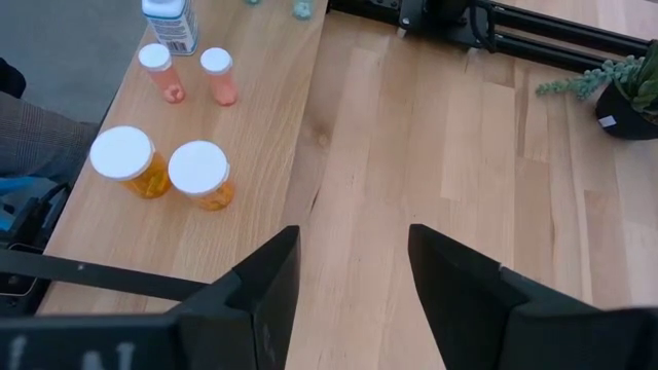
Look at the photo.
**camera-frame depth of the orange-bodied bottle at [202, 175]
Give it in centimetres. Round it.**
26 cm

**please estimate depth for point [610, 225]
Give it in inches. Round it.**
16 in

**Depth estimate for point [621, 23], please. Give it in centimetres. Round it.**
54 cm

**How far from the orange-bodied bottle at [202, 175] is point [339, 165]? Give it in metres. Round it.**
0.18 m

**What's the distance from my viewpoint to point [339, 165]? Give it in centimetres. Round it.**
40 cm

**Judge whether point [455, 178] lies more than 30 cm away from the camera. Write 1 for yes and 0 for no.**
1

